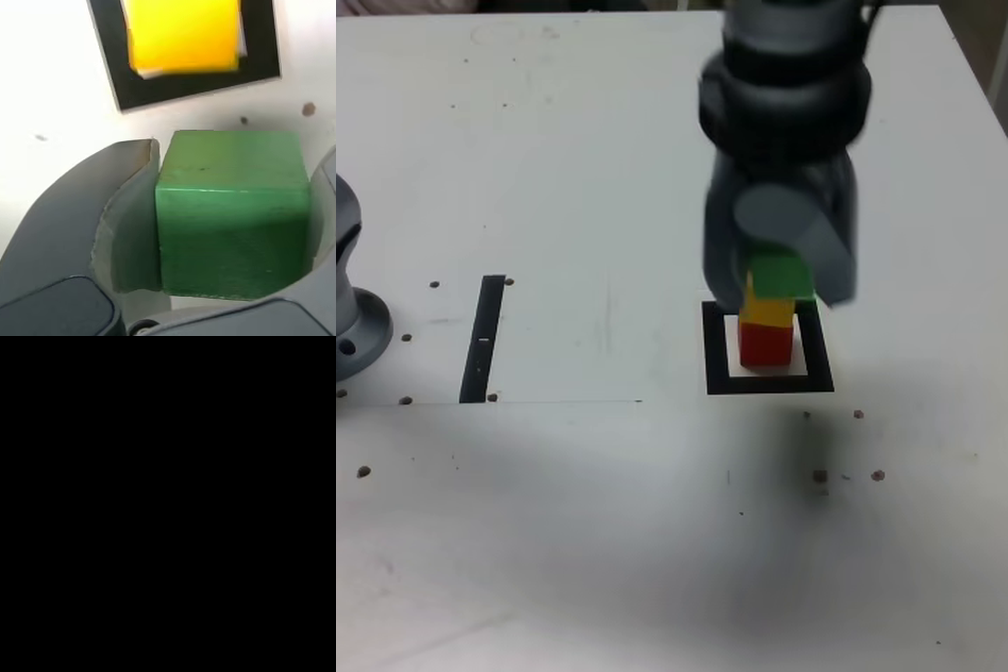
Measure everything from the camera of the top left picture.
In camera coordinates, the spot at pixel x=75, y=34 has a depth of 0.234 m.
The camera sees the spot at pixel x=12, y=186 at a depth of 0.273 m.
The 3D distance between the spot at pixel x=75, y=34 and the spot at pixel x=171, y=82 comes to 0.061 m.
